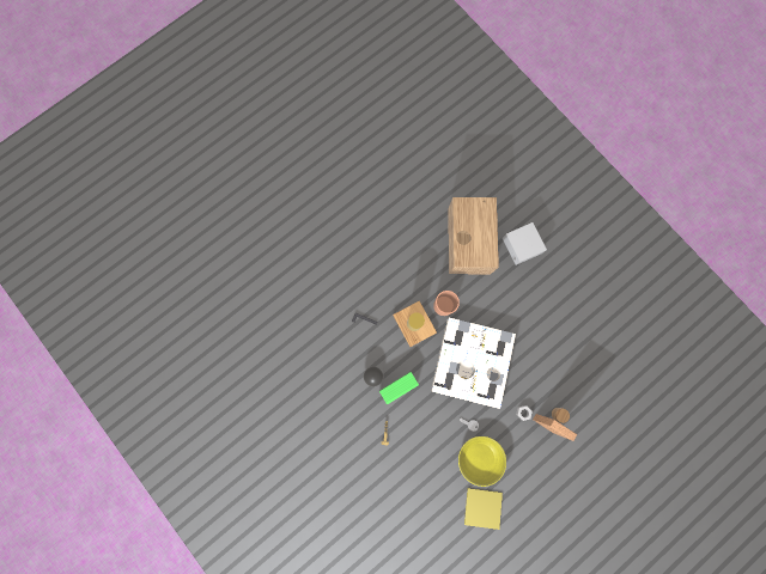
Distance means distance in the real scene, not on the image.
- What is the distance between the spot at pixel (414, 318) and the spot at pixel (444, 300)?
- 11.2 centimeters
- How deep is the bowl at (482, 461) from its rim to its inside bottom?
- 2.5 centimeters
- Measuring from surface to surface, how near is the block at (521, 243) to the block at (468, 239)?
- 2.7 centimeters
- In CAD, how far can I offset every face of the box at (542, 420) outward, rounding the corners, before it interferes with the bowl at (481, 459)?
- 8.5 centimeters
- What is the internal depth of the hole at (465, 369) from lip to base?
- 1.7 centimeters
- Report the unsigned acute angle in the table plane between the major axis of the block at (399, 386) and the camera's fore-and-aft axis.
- 59 degrees
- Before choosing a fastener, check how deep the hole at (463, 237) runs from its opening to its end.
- 1.2 centimeters
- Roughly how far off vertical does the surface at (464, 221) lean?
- 90 degrees
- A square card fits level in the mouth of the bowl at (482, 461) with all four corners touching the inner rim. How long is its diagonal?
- 8.9 centimeters
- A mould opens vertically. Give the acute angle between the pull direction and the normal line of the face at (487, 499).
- 0 degrees
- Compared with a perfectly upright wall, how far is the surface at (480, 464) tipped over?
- 90 degrees
